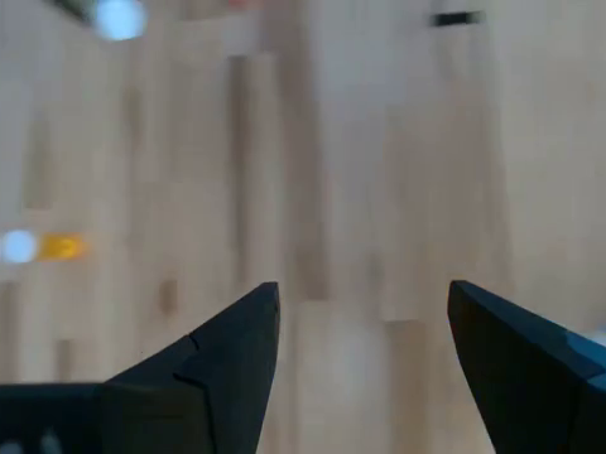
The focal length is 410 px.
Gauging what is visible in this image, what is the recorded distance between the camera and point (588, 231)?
18.6cm

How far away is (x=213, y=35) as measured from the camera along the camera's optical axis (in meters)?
0.389

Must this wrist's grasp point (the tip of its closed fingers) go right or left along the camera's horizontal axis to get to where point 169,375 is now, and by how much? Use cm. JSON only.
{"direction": "left", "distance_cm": 3.8}

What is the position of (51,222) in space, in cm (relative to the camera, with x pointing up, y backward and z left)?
(0.4, -40.6, 24.0)

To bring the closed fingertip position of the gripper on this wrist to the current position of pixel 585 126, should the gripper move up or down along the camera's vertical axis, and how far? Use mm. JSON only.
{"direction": "up", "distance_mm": 68}

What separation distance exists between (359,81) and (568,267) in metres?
0.241

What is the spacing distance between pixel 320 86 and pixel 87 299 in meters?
0.292

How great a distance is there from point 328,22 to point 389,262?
22.4 centimetres

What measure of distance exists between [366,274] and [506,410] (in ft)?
0.898

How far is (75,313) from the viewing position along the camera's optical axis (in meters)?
0.396

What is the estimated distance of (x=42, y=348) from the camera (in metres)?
0.400

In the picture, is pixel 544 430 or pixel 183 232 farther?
pixel 183 232

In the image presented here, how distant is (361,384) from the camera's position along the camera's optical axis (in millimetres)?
346

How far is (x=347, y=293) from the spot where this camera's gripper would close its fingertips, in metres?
0.247

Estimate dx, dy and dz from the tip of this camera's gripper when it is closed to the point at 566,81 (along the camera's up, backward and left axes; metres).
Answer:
(0.091, -0.084, -0.112)

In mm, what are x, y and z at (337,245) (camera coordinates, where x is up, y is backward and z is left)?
(-16, -355, -31)

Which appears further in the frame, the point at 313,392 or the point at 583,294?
the point at 313,392

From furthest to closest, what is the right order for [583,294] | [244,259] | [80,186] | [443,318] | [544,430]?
[80,186]
[244,259]
[443,318]
[583,294]
[544,430]

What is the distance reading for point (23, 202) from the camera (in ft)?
1.353

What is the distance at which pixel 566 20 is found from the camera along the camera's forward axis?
19.2 centimetres

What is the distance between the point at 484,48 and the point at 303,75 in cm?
15.8

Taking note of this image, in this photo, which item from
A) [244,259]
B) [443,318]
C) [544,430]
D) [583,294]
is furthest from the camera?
[244,259]

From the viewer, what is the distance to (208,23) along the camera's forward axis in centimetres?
39.1

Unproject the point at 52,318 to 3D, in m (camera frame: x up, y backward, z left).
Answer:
(-0.087, -0.400, 0.236)

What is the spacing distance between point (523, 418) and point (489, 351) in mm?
14

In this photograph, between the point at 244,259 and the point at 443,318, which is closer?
the point at 443,318

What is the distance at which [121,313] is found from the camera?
0.387 meters
